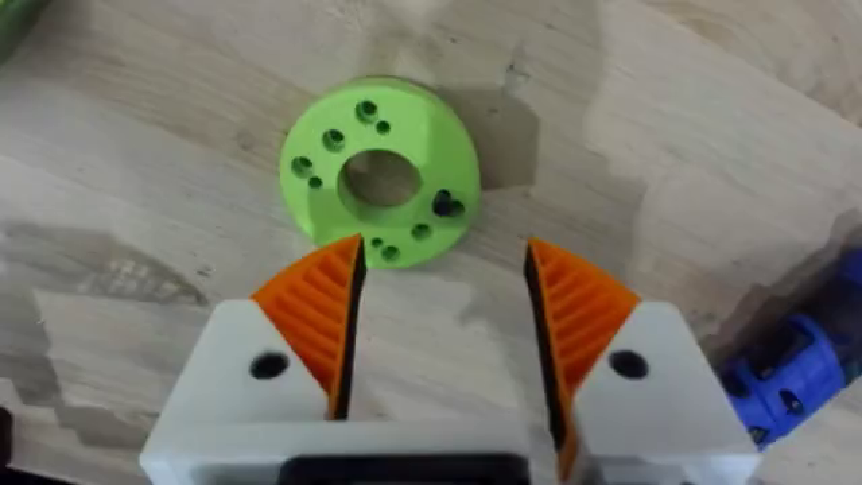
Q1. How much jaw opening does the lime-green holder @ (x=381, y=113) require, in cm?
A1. My estimate is 8.6 cm.

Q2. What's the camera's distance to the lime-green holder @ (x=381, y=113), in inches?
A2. It's roughly 7.9 in from the lens.

